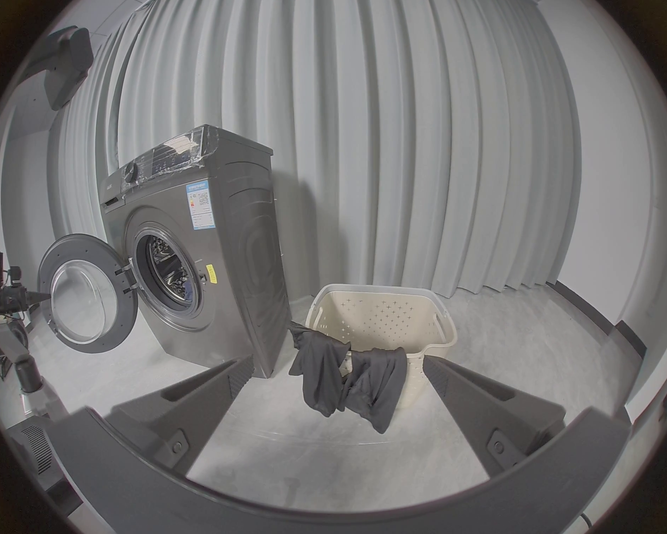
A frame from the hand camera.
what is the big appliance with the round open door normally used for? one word washing
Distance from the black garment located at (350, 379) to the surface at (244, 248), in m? 0.464
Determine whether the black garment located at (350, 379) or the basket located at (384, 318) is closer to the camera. black garment
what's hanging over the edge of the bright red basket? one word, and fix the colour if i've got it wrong beige
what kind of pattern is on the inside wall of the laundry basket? it has a pattern of small holes punched through it.
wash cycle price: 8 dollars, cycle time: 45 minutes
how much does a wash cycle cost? 8 dollars
